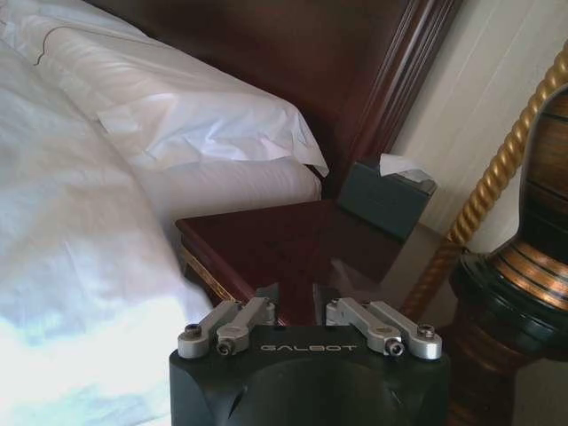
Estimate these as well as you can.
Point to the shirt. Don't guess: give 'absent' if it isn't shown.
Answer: absent
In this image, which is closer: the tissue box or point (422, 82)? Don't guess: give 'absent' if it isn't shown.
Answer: The tissue box
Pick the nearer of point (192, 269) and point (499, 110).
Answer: Point (192, 269)
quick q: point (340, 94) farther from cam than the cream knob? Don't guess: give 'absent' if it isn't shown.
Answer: absent
